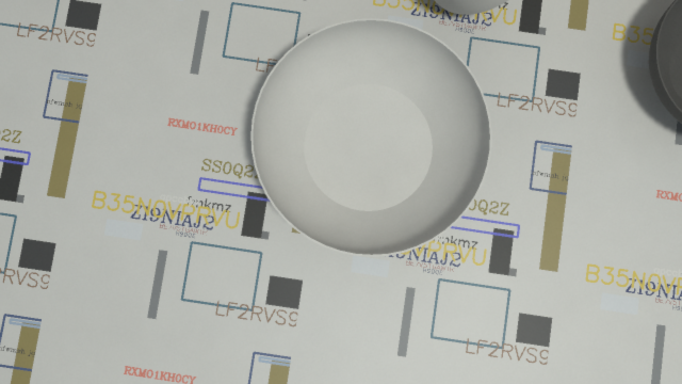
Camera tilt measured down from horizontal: 85 deg
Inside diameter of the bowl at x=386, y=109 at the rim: 171 mm
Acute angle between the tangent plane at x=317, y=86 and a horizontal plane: 40 deg
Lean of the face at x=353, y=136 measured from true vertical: 90 deg
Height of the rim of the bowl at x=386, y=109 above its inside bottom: 51 mm
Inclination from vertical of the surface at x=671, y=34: 57 deg
